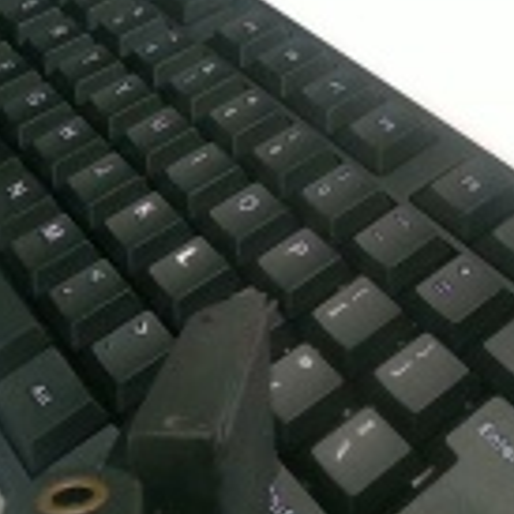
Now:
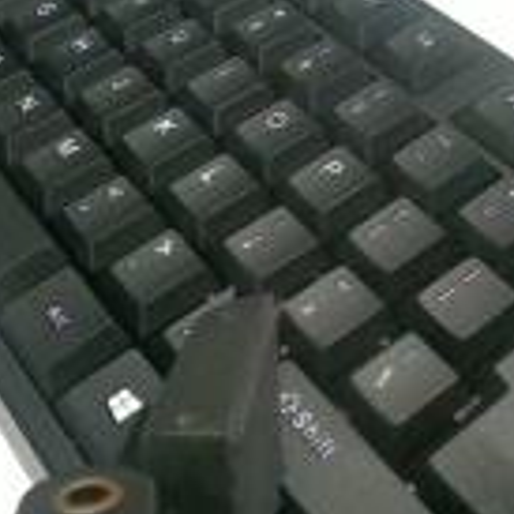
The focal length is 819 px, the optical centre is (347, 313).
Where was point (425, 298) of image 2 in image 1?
[382, 373]
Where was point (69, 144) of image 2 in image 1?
[55, 228]
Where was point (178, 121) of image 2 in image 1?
[156, 205]
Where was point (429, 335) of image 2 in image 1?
[385, 409]
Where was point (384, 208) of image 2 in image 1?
[346, 287]
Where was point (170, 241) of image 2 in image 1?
[147, 322]
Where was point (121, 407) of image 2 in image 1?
hidden
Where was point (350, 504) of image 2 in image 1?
out of view
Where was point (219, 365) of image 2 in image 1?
on the gripper
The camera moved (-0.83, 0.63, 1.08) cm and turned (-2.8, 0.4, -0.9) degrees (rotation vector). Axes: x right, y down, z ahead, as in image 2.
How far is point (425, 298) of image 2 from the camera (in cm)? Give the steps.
Match in image 1: (382, 373)
Lens distortion: small
With the camera's turn undone = (382, 373) rotated by (2.8, -0.4, 0.9) degrees = (376, 333)
Parallax in x = 376 - 425 = -49 px
Pixels from centre = 376 - 347 = 29 px
Depth = (focal length * move right - pixels from centre * move ahead) / parallax = (819 * (-0.83) - 29 * 1.08) / (-49) = (-679.77 - 31.32) / (-49) = -711.09 / (-49) = 14.5 cm
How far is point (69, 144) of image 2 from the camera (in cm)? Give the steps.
Match in image 1: (55, 228)
Lens distortion: small
With the camera's turn undone = (55, 228) rotated by (2.8, -0.4, 0.9) degrees = (48, 182)
Parallax in y = 182 - 144 = 38 px
Pixels from centre = 182 - 313 = -131 px
Depth = (focal length * move down - pixels from centre * move ahead) / parallax = (819 * 0.63 - (-131) * 1.08) / 38 = (515.97 - (-141.48)) / 38 = 657.45 / 38 = 17.3 cm
